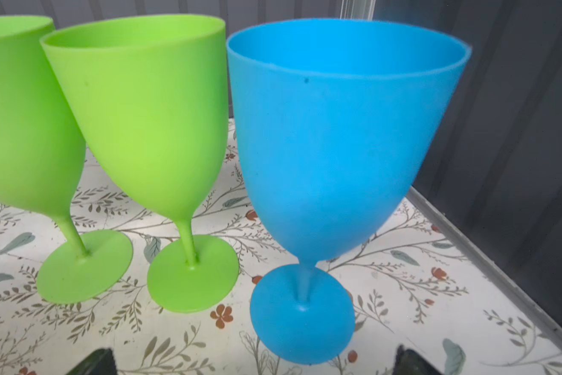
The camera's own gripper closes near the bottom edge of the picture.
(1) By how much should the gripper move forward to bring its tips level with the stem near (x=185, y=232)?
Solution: 4.4 in more.
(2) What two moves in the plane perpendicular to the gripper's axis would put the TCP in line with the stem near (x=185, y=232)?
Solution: The gripper should go 2.1 in to the left and 0.8 in down.
